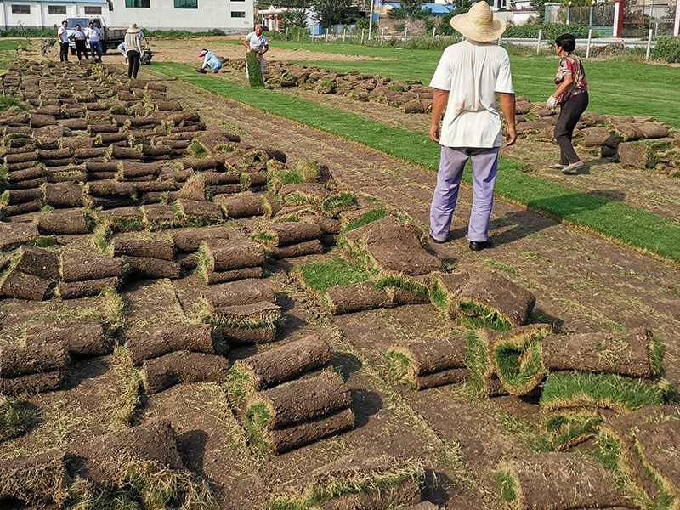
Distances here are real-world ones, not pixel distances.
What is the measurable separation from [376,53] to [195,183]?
3956 cm

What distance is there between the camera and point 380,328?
5.41 m

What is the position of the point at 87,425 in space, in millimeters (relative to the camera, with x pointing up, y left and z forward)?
(-1002, 1487, 4078)

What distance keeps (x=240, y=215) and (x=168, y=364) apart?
3864 millimetres

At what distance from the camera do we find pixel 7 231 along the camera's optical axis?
23.3 feet

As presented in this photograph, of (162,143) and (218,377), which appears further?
(162,143)

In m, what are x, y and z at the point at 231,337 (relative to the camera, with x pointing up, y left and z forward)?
(-0.59, 0.78, 4.98)

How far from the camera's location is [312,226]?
23.3 feet

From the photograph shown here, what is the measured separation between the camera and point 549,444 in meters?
3.93

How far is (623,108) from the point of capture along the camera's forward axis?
58.0 feet

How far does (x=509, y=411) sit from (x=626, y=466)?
3.26 feet

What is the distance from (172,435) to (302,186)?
4.85 m

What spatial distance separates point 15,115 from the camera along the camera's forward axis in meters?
14.8

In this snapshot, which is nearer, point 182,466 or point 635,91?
point 182,466

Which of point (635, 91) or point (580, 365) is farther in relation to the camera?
point (635, 91)

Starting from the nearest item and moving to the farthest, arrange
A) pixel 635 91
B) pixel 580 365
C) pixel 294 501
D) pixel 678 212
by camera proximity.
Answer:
pixel 294 501, pixel 580 365, pixel 678 212, pixel 635 91

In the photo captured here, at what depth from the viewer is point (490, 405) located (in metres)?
4.36

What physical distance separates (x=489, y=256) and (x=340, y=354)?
2675 mm

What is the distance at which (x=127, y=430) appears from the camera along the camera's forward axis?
12.0 ft

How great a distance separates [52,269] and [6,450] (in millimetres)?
2403

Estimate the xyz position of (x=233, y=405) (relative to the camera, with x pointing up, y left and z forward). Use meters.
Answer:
(-0.93, 0.66, 4.29)

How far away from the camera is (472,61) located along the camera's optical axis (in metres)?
6.75

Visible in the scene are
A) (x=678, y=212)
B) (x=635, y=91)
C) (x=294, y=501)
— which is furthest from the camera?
(x=635, y=91)
